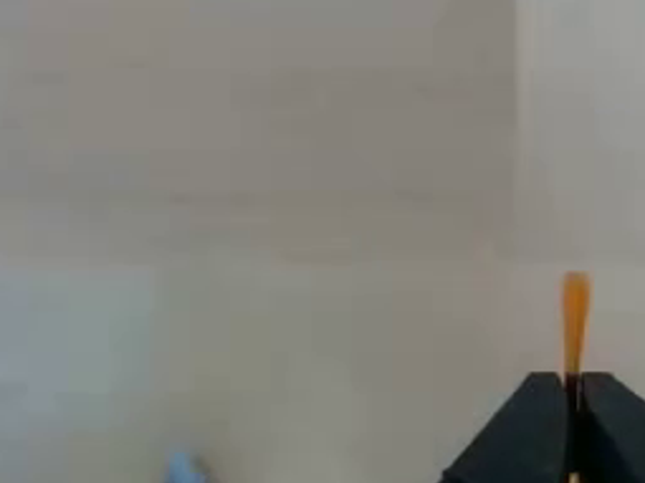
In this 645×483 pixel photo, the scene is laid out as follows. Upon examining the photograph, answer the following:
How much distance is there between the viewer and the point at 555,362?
13.0cm

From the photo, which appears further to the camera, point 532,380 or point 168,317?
point 168,317

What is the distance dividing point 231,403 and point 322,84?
0.173 ft

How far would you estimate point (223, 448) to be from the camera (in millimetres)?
138

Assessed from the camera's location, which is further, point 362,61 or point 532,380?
point 362,61

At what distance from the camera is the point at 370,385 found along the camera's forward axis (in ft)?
0.44

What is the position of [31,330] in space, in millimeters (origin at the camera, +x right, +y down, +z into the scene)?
(-44, 14, 142)

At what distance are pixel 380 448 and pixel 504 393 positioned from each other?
22 mm

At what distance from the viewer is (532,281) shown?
5.11 inches

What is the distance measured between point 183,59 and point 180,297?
37 mm

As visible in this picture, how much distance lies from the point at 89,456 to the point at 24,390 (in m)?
0.01

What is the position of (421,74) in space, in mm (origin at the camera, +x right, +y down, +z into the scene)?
(16, -26, 131)

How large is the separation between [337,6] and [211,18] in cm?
1.9

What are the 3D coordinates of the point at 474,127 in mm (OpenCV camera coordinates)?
(24, -18, 130)

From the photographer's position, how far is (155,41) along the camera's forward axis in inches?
5.38

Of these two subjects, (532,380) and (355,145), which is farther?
(355,145)

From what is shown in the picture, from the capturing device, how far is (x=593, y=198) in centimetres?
12.8

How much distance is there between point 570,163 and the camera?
0.421ft

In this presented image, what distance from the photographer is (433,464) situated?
134mm

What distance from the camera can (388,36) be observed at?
0.13 meters

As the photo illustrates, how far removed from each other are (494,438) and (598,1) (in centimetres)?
7.8
